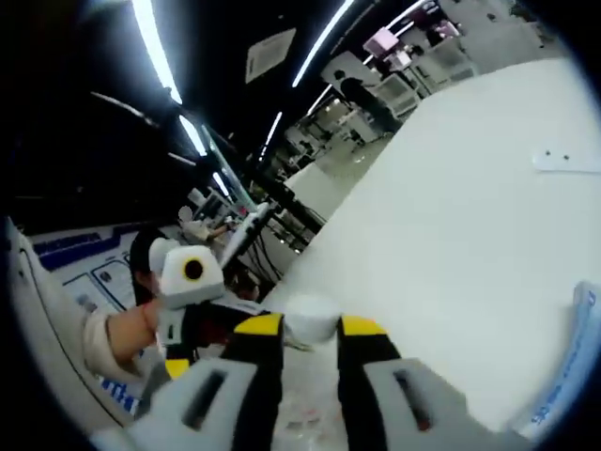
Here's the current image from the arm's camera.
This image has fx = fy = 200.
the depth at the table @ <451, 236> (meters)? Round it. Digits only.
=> 0.19
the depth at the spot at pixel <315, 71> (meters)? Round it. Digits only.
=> 4.39
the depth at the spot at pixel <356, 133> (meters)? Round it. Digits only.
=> 4.07
